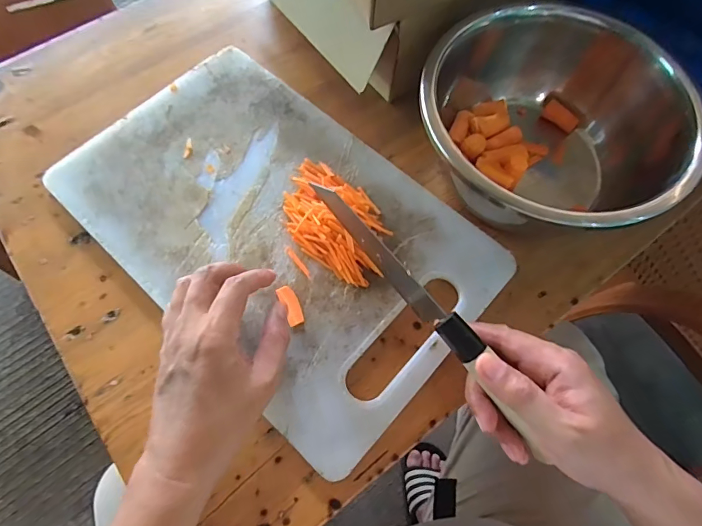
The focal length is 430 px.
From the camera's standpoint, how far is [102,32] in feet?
1.702

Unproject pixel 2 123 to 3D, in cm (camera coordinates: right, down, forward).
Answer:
(-37.5, -15.0, 46.0)

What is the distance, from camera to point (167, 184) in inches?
16.51

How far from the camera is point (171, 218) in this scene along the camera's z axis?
404 mm

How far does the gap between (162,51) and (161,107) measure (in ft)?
0.337

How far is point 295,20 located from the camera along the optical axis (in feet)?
1.580

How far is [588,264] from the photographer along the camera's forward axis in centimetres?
40.1

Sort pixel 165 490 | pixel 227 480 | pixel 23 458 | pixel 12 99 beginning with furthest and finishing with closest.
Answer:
pixel 23 458 > pixel 12 99 > pixel 227 480 > pixel 165 490

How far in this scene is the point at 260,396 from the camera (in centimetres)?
29.5

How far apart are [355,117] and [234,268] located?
0.238 m

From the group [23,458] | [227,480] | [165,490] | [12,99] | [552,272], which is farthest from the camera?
[23,458]

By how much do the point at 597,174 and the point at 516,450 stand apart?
11.73 inches

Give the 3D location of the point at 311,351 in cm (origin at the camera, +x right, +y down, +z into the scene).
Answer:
(-3.3, 7.4, 35.7)

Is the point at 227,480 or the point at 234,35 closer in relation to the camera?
the point at 227,480

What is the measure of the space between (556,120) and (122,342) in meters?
0.486

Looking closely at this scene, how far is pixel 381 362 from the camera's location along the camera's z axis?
364 mm

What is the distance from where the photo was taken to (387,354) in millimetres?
367

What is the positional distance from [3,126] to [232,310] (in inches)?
14.89

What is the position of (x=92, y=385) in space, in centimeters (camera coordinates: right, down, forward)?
(-21.4, 10.2, 35.4)

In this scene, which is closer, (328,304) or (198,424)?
(198,424)

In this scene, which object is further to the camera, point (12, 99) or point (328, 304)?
point (12, 99)

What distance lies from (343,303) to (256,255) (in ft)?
0.300

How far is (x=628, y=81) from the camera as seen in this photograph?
15.66 inches
